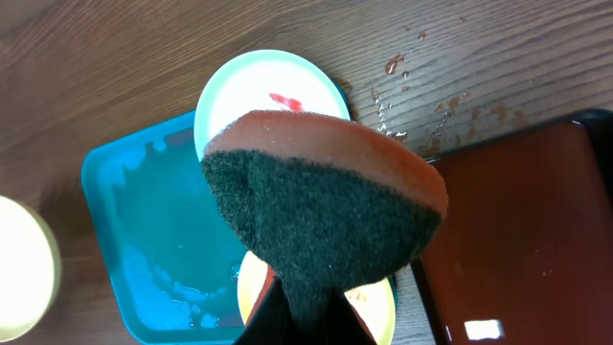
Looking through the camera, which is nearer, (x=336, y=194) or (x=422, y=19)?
(x=336, y=194)

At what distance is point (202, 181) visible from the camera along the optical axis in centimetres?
41.0

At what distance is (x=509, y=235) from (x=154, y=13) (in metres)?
0.49

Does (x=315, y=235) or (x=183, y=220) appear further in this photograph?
(x=183, y=220)

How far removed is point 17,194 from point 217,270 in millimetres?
418

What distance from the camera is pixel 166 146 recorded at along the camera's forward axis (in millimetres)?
422

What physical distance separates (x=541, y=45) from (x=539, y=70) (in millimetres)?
22

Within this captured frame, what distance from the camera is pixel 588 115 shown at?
0.27 meters

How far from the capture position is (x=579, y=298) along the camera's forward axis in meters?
0.29

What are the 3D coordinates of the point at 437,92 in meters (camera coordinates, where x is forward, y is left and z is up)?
(0.308, -0.133, 0.078)

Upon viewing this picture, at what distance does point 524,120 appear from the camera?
286 mm

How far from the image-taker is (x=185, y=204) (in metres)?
0.42

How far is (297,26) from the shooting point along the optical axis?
34.6cm

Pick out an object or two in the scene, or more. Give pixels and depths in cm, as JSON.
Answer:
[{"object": "orange-and-green sponge", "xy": [326, 202], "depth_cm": 6.7}]

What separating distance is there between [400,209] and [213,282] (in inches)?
16.20

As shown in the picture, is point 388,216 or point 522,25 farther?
point 522,25

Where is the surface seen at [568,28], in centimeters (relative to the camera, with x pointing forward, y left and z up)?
(26.8, -23.0, 12.4)

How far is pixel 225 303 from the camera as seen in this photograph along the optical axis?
0.42 metres
